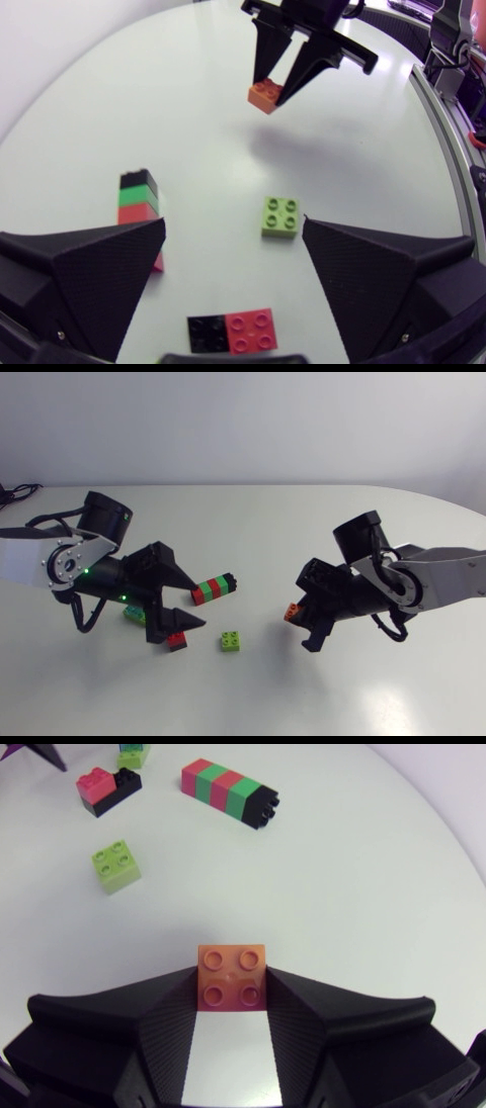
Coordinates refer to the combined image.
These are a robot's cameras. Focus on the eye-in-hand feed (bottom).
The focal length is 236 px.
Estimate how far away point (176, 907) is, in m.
0.175
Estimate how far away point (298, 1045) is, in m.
0.055
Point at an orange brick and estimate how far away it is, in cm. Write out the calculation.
Pixel: (231, 989)
Edge pixels: (231, 945), (231, 1011)
Span in pixels = 1011 - 945 = 66 px
Real span ~ 3.2 cm
Depth = focal length * real span / span in pixels = 236 * 3.2 / 66 = 11.4 cm
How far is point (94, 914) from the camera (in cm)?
16.2
